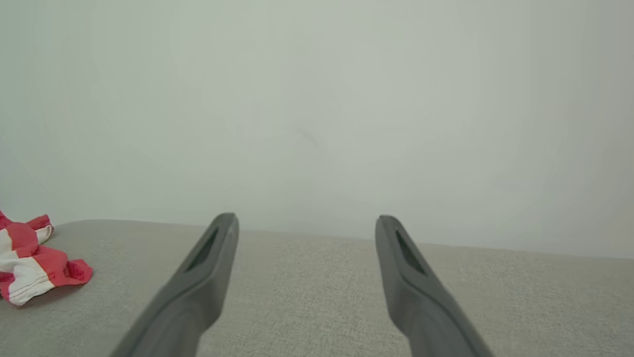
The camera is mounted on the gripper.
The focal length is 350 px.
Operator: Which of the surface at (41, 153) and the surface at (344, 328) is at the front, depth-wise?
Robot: the surface at (344, 328)
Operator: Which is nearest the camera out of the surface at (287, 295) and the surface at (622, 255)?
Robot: the surface at (287, 295)
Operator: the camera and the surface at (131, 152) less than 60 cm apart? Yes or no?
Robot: no
